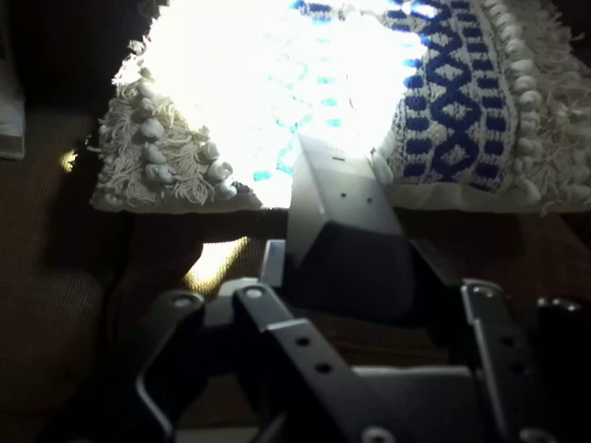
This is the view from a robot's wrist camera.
Depth of pixel (346, 252) from the viewer? Answer in centimeters. Format: JSON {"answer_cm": 15.3}
What's the distance to the remote located at (343, 191) from the camera position? Answer in centimeters. Format: JSON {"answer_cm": 18.0}
Report the depth value at pixel (178, 147). Answer in centimeters. Format: JSON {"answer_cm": 34.8}
I want to know how far pixel (55, 206) is from the camera. Answer in centimeters. Format: JSON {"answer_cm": 50.3}
What's the 3D distance the remote located at (343, 191) to pixel (286, 199)? Answer in centimeters. Format: JSON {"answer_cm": 19.3}
dist pixel (406, 181) to pixel (55, 206)? Answer in centimeters. Format: JSON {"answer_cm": 38.9}
If you stretched a string from pixel (230, 141) straight to pixel (316, 69), how long would it be? Answer in centimeters. Format: JSON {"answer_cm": 10.0}
Need depth of pixel (406, 181) from the camera. Answer in centimeters. Format: JSON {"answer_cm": 37.9}
